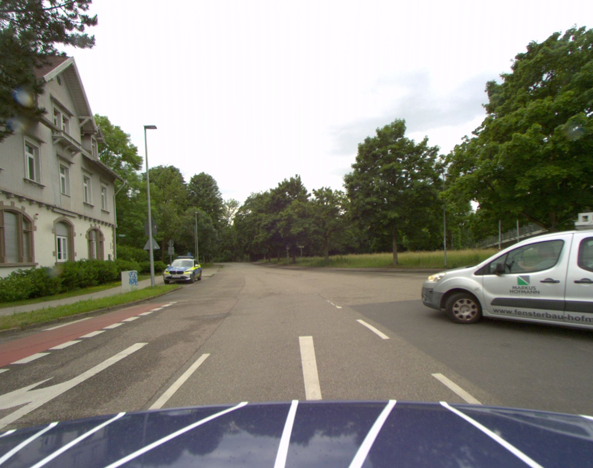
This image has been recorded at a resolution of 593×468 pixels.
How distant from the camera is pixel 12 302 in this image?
10589mm

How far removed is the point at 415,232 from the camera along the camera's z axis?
23.7 m

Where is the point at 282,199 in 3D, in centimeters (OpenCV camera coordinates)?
(-216, -495, 4351)

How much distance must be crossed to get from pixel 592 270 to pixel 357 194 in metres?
19.6

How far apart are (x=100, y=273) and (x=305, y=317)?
15.0 m

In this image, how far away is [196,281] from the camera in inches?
824

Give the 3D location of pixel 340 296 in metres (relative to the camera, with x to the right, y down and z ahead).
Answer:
(1.65, 2.34, 10.62)

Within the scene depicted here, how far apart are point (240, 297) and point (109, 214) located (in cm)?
1917

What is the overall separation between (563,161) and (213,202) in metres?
56.7

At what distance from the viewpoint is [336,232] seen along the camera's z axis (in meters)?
34.0

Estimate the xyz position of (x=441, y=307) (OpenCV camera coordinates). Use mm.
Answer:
(2987, 1523, 5844)

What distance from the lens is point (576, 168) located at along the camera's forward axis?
559 inches

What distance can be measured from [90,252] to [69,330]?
1703 centimetres

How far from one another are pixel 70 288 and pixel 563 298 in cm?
1778

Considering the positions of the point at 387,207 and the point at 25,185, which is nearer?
the point at 25,185

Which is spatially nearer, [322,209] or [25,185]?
[25,185]

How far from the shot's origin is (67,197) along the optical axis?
1810 cm

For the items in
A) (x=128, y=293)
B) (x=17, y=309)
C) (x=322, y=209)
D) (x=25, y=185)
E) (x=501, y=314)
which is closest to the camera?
(x=501, y=314)

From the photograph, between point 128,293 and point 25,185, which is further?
point 25,185

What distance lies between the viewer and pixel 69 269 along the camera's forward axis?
1518cm

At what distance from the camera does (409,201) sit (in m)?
24.0

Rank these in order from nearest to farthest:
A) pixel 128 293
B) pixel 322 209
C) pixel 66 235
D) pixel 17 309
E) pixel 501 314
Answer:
pixel 501 314, pixel 17 309, pixel 128 293, pixel 66 235, pixel 322 209

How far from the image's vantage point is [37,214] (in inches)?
605
